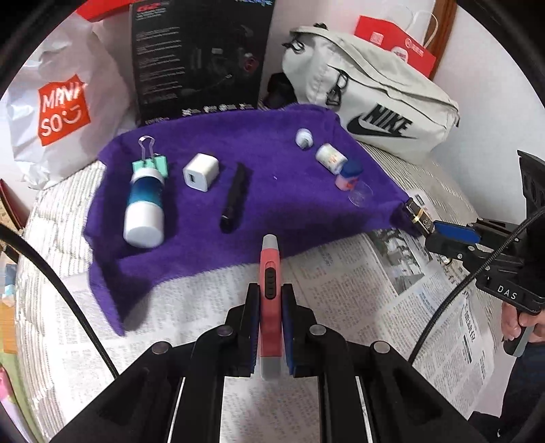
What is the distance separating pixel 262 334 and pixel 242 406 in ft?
0.264

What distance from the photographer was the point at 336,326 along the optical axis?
6.35 inches

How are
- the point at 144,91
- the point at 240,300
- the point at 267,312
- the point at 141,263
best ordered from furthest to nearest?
the point at 144,91 → the point at 240,300 → the point at 141,263 → the point at 267,312

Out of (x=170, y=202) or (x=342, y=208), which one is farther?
(x=342, y=208)

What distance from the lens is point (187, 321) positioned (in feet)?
0.485

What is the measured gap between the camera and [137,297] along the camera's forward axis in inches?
5.69

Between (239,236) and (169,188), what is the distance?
118 mm

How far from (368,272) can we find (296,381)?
0.415ft

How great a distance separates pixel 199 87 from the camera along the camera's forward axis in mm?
254

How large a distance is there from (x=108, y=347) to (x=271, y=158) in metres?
0.277

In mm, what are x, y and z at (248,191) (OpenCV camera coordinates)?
(-23, -49, 220)

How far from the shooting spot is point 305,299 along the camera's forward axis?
0.565 feet

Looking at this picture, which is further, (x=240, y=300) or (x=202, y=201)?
(x=202, y=201)

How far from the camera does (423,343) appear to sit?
15.2cm

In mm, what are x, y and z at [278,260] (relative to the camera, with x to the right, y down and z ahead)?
(5, 14, 123)

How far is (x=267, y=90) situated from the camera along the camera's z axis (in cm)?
38.0

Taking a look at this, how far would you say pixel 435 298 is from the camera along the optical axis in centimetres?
18.4

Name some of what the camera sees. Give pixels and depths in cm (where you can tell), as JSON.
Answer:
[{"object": "pink utility knife", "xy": [270, 272], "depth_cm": 11.8}, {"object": "purple towel", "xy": [272, 190], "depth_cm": 22.6}, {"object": "green binder clip", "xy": [150, 164]}, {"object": "white charger cube", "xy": [200, 172], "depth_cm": 19.2}, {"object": "small white bottle", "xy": [330, 158], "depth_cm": 24.3}, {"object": "black stick", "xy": [235, 197], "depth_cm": 18.9}]
